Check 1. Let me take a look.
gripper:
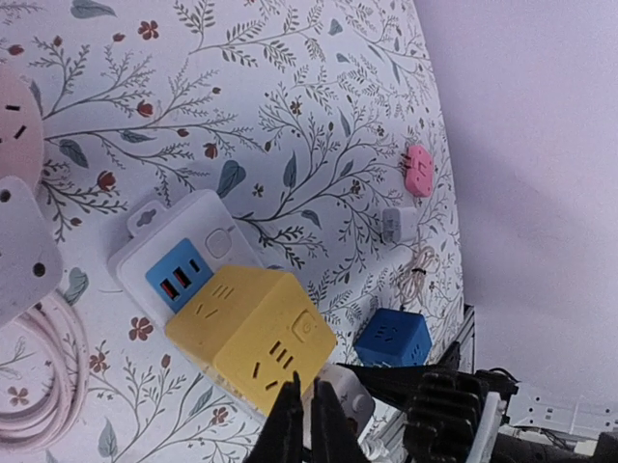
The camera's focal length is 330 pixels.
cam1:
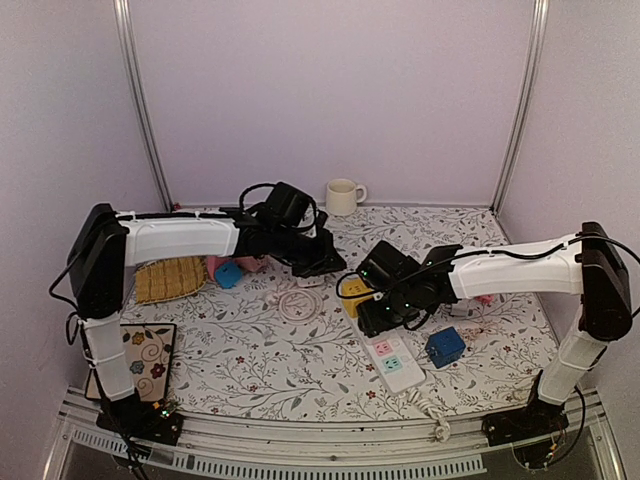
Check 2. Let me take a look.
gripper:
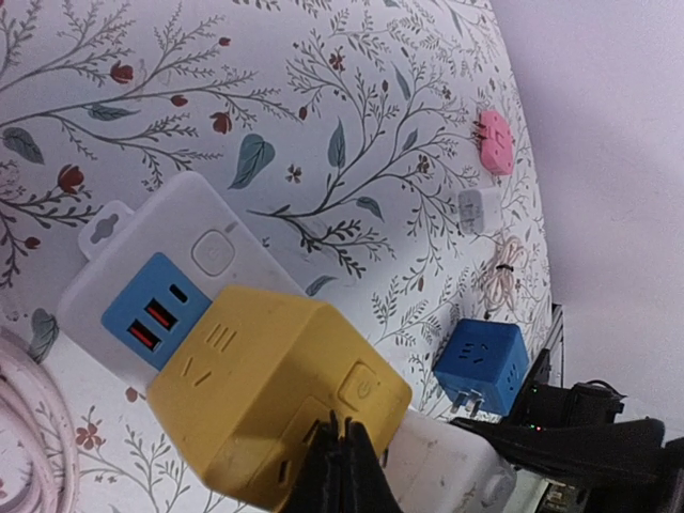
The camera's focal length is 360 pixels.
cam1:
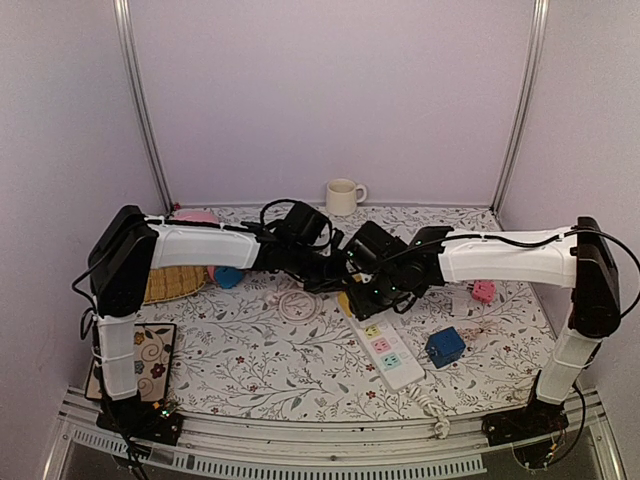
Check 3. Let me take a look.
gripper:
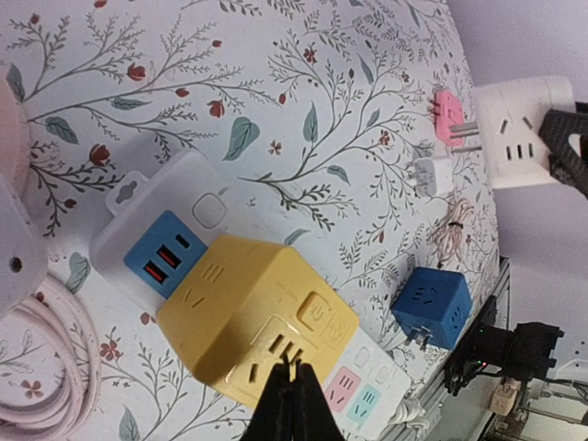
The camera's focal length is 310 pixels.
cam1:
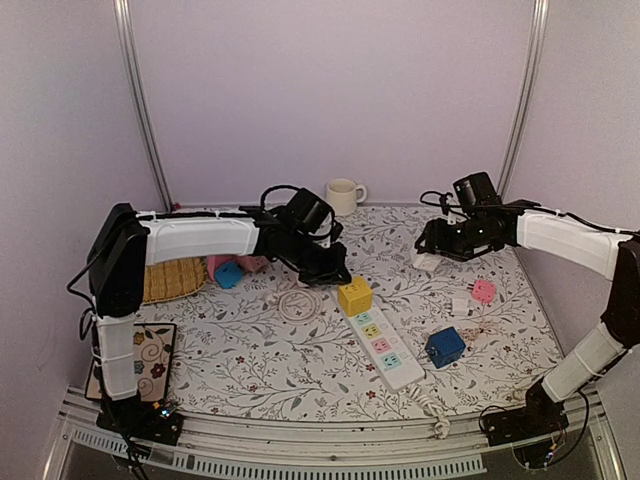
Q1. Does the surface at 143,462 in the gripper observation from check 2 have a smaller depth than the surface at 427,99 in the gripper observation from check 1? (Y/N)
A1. Y

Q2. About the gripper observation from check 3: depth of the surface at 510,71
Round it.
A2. 40 centimeters

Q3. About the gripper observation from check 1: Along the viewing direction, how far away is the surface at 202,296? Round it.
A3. 17 centimeters

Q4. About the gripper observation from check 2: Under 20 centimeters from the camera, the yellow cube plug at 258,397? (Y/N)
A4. Y

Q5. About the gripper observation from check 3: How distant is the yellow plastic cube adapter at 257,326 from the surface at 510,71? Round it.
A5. 56 centimeters

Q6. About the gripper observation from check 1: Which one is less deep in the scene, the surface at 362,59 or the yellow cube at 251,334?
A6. the yellow cube at 251,334

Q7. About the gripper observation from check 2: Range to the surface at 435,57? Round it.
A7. 30 centimeters

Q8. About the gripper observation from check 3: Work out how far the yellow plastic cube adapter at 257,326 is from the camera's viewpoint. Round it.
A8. 11 centimeters

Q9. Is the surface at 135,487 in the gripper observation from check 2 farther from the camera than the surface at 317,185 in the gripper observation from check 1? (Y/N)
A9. N

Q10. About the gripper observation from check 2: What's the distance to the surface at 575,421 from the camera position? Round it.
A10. 36 centimeters

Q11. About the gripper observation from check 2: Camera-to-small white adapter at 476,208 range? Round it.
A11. 30 centimeters

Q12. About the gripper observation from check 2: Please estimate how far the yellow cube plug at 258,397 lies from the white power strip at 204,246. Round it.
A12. 7 centimeters

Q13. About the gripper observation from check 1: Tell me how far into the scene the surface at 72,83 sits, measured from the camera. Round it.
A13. 15 centimeters

